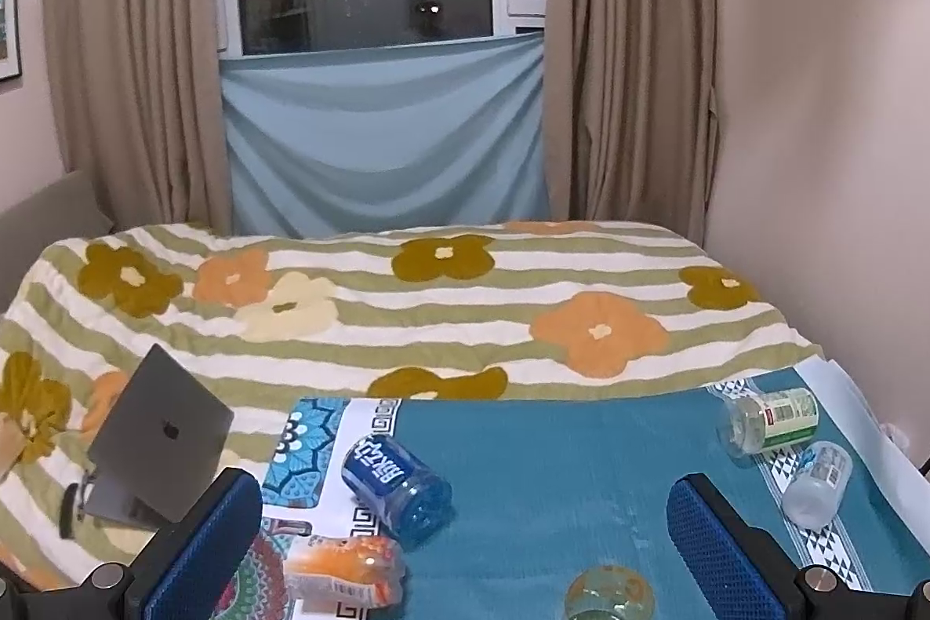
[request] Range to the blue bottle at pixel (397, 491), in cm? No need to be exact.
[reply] 37 cm.
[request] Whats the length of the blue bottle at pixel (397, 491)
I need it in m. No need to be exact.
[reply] 0.10 m.
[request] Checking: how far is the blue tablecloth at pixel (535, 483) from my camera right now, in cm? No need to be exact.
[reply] 44 cm.
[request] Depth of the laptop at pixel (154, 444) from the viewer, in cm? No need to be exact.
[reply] 60 cm.
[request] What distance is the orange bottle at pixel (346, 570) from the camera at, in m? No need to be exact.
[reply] 0.31 m.
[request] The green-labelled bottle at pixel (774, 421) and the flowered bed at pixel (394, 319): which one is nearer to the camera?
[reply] The green-labelled bottle.
